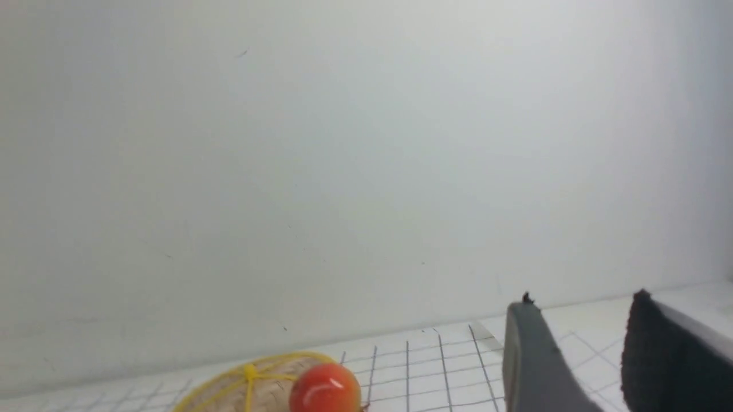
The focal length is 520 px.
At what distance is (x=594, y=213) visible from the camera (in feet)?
2.517

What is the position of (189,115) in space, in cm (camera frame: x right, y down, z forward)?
(-26.9, -14.4, 74.9)

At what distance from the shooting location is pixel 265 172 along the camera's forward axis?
768 millimetres

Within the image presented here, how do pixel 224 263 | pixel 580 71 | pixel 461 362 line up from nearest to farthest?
pixel 461 362 < pixel 580 71 < pixel 224 263

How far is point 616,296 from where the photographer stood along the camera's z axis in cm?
78.8

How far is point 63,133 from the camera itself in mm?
760

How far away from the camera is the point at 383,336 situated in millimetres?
818

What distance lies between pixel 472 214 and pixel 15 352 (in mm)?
753

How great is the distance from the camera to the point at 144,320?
0.816 meters

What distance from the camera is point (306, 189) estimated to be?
772 millimetres

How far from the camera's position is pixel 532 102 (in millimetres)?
734

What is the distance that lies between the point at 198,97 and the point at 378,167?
27.5 cm

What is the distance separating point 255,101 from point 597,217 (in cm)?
52.5

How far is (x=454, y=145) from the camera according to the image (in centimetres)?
74.9

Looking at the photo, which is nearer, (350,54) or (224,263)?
(350,54)

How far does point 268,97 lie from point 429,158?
0.246m

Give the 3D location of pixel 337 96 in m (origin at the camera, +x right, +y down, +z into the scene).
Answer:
(-0.057, -0.169, 0.737)

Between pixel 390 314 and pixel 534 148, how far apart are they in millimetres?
330

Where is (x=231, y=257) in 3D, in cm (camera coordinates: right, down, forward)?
(-22.4, 6.5, 79.8)

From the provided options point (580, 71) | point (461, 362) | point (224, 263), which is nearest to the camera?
point (461, 362)

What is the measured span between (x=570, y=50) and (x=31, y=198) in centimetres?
81.2

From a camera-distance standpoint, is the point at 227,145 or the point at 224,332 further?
the point at 224,332
